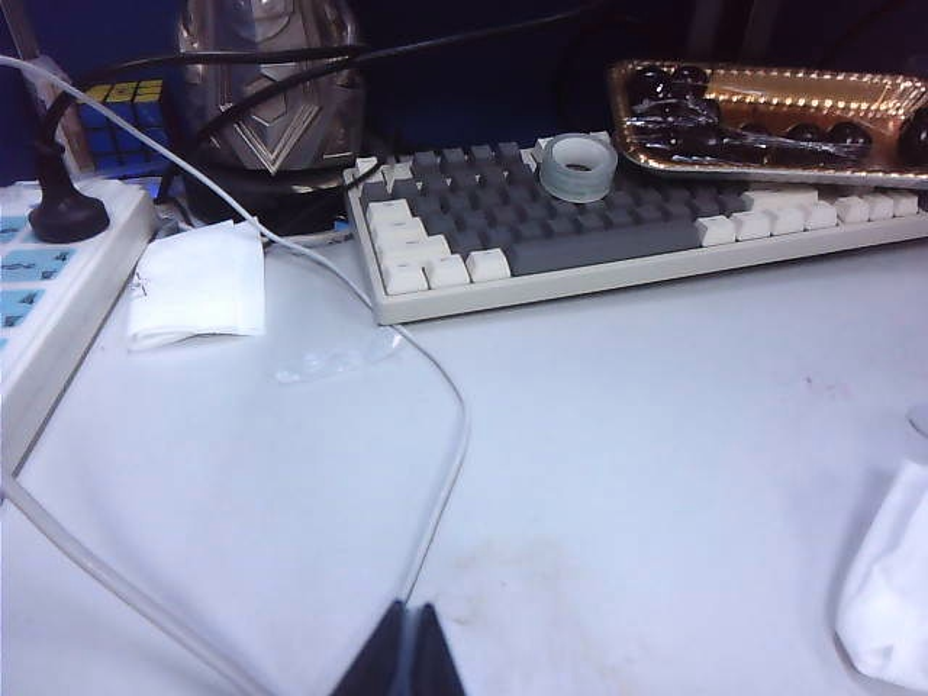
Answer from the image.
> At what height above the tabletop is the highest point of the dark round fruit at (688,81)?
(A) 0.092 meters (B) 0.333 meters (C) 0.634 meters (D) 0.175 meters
(A) 0.092 meters
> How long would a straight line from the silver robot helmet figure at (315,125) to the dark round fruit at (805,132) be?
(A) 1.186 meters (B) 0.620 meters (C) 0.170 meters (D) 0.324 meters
(D) 0.324 meters
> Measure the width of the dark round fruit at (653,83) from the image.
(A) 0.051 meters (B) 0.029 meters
(B) 0.029 meters
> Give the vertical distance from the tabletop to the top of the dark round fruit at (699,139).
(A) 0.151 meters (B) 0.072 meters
(B) 0.072 meters
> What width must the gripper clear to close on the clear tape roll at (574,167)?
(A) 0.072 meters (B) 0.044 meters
(B) 0.044 meters
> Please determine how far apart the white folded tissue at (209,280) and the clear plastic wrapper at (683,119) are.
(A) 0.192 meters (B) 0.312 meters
(B) 0.312 meters
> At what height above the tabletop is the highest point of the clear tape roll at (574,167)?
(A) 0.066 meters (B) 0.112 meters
(A) 0.066 meters
